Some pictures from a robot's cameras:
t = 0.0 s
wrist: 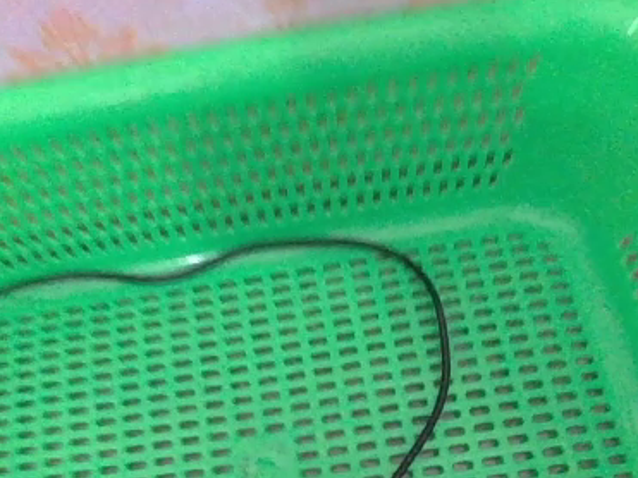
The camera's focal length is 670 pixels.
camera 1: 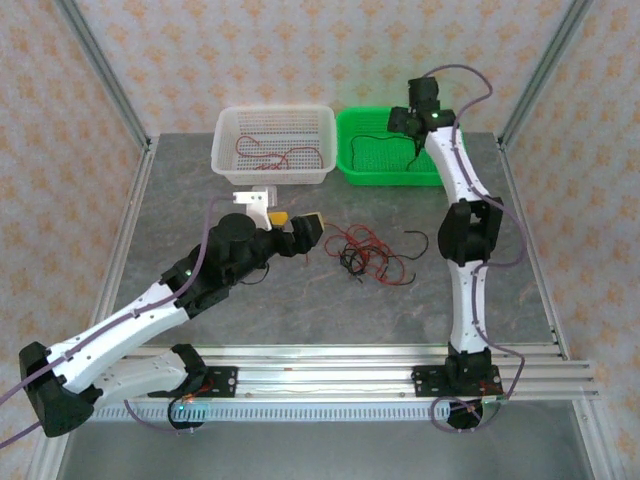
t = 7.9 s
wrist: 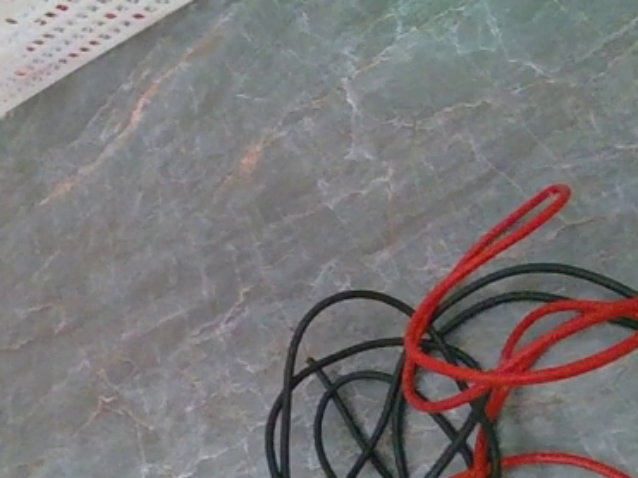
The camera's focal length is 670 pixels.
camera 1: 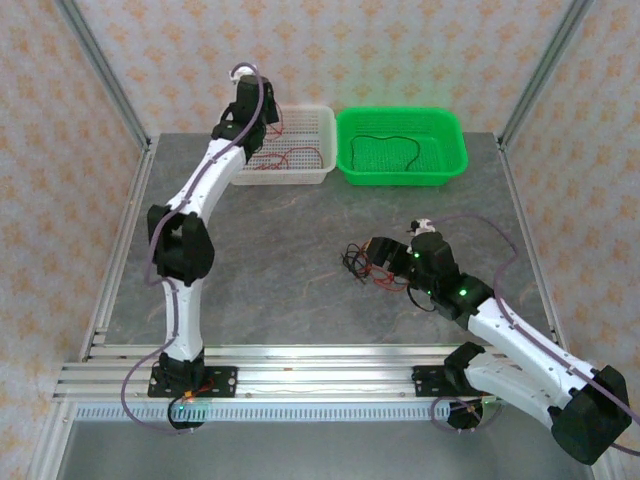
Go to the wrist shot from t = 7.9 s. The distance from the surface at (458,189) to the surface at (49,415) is 261 mm.
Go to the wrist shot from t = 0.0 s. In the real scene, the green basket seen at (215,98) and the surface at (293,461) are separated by 143 mm, point to point.
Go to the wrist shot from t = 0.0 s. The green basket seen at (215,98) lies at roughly 236 mm from the camera.
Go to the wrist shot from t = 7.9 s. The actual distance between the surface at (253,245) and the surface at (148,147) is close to 118 mm.
